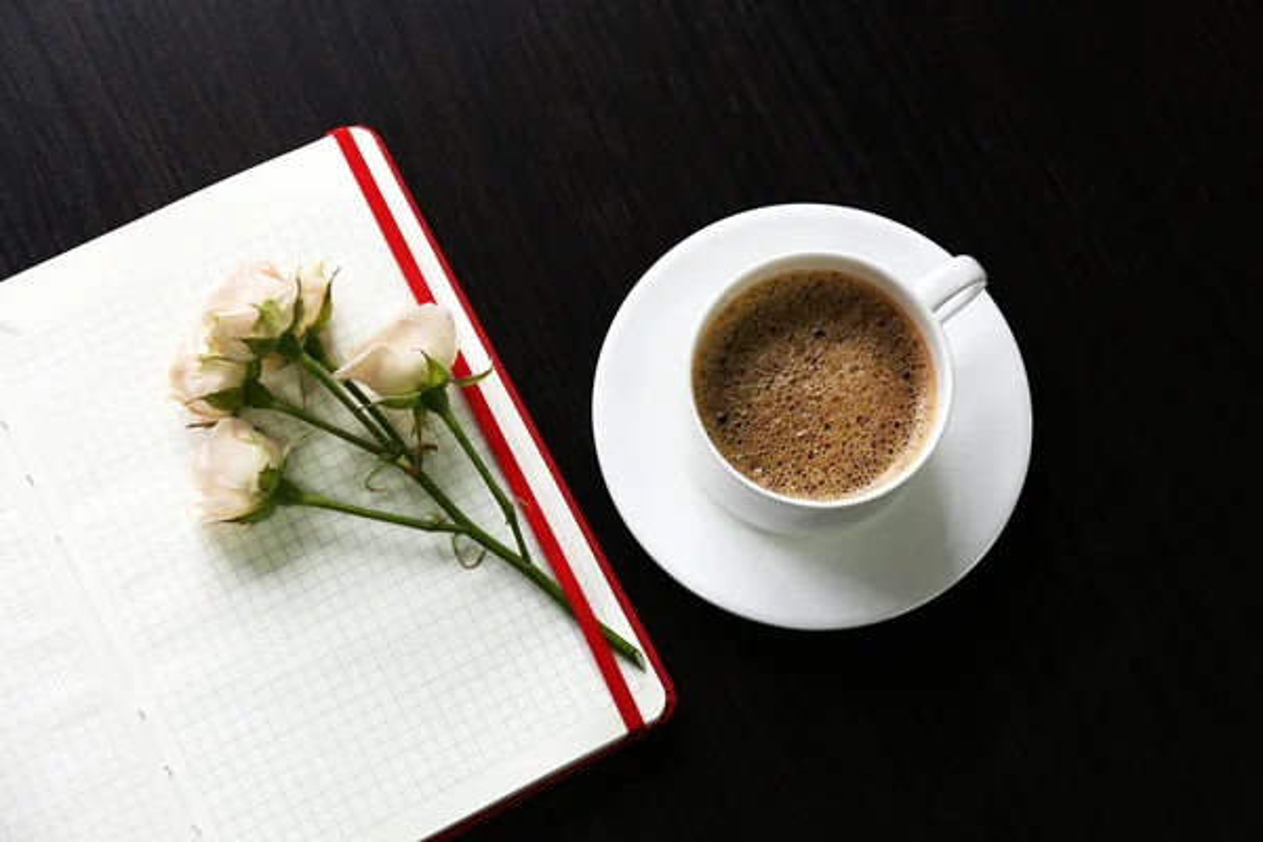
Operator: I'd like the distance from the camera to the white coffee cup.
Robot: 622 millimeters
Operator: Give me the direct distance from the bouquet of white roses at (377, 363) to the white saucer at (832, 558).
Robot: 157 millimeters
Operator: Is it more than 280 millimeters from the camera to the bouquet of white roses?
Robot: yep
